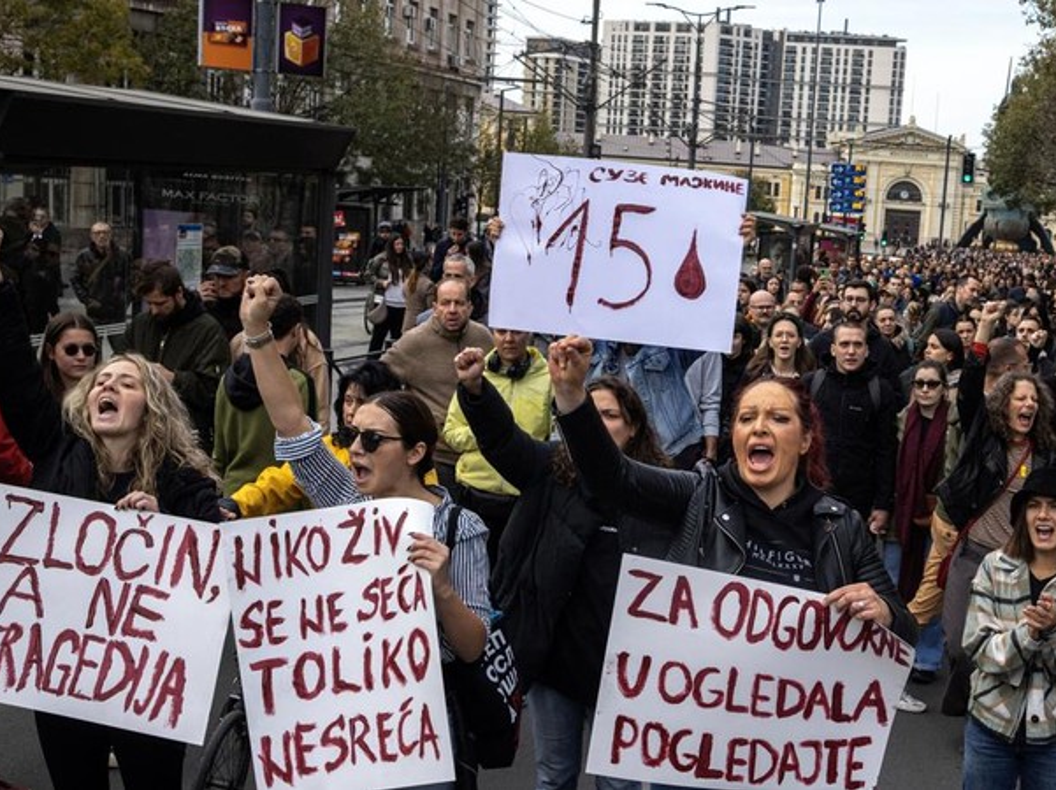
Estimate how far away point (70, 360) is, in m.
5.582
